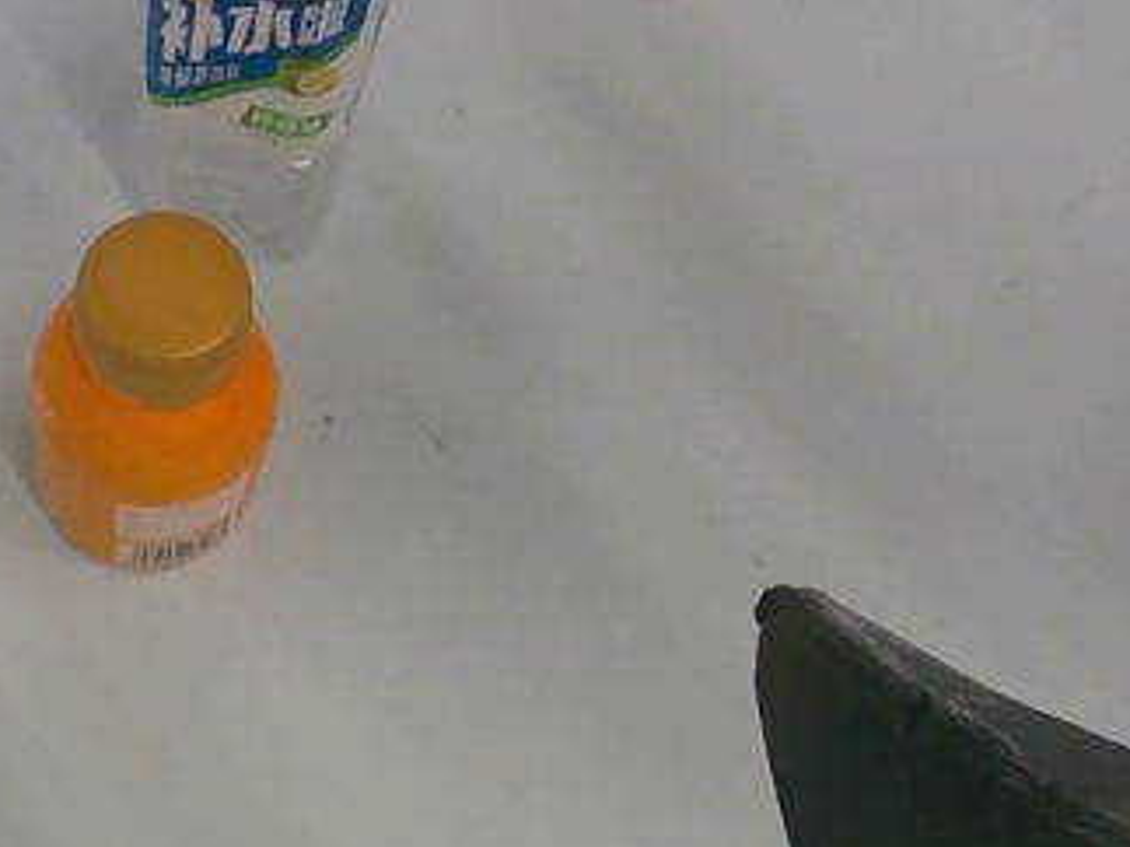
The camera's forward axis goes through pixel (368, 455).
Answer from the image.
Give me the signed offset of the orange bottle from the camera along each of the axes x right, y down, z forward, in millimeters.
-47, -19, 308
